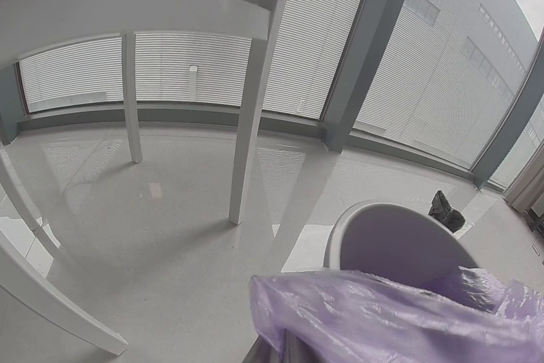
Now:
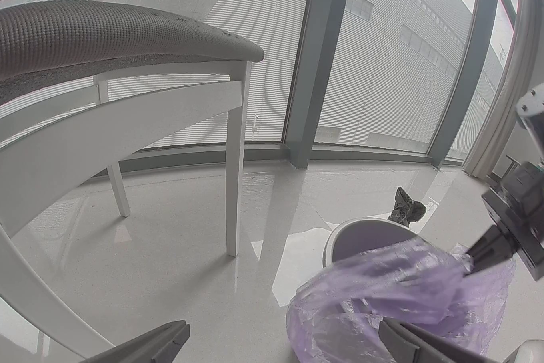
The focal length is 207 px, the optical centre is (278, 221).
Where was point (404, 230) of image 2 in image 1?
[441, 231]
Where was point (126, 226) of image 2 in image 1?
[133, 172]
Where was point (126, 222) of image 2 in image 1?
[134, 168]
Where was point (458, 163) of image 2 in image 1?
[500, 189]
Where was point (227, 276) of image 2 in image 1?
[222, 244]
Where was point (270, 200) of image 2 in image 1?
[293, 176]
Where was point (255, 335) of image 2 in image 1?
[234, 318]
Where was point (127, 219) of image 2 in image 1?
[136, 166]
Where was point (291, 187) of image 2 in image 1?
[320, 168]
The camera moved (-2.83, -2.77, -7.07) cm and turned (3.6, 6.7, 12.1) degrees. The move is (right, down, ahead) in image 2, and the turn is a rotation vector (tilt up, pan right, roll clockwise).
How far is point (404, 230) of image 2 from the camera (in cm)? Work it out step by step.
Same point in image 1: (441, 231)
Lens distortion: too large to triangulate
Estimated depth ≈ 31.8 cm
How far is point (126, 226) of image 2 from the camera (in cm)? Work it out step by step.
Same point in image 1: (133, 172)
Lens distortion: too large to triangulate
Estimated depth ≈ 51.7 cm
